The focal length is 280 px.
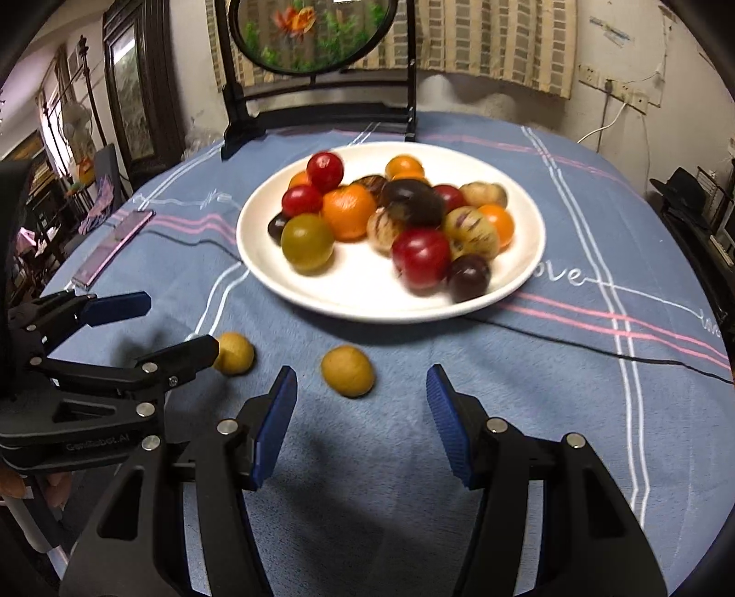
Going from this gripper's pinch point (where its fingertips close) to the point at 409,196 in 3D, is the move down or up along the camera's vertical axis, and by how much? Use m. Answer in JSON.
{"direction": "up", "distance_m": 0.097}

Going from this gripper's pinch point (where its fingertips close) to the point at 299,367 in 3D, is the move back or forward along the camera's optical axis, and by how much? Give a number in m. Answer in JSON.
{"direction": "forward", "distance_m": 0.029}

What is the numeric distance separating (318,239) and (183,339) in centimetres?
12.3

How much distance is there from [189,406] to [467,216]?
21.1 cm

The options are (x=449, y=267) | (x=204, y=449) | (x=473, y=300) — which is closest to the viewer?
(x=204, y=449)

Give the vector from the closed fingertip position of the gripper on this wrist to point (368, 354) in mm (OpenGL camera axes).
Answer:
(1, 5, -33)

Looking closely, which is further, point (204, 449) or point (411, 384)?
point (411, 384)

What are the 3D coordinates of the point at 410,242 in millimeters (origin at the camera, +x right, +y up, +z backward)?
(28, 34, -164)

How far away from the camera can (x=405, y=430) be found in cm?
13.0

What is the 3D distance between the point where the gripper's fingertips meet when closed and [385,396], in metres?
0.023

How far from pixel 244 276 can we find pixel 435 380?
171 mm

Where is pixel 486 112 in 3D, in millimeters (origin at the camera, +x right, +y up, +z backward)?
(456, 695, -806)

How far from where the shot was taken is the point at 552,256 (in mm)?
201

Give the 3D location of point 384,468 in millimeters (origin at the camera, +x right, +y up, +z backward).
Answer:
(10, -81, -118)

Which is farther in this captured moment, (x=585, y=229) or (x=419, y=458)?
(x=585, y=229)

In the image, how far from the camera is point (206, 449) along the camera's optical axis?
0.200 feet

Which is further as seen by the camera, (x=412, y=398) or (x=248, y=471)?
(x=412, y=398)

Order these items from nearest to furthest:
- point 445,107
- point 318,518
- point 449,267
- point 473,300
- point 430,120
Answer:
point 318,518 < point 473,300 < point 449,267 < point 430,120 < point 445,107

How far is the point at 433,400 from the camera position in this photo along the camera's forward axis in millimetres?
109

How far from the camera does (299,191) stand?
0.194 metres

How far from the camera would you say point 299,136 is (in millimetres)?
436

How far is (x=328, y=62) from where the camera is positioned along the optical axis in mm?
341

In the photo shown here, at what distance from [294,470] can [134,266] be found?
0.283 m

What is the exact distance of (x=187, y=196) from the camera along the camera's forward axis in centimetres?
33.6

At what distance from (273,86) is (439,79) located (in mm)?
699

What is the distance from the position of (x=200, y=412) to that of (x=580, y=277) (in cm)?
29.1

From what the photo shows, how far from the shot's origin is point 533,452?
6.5 cm
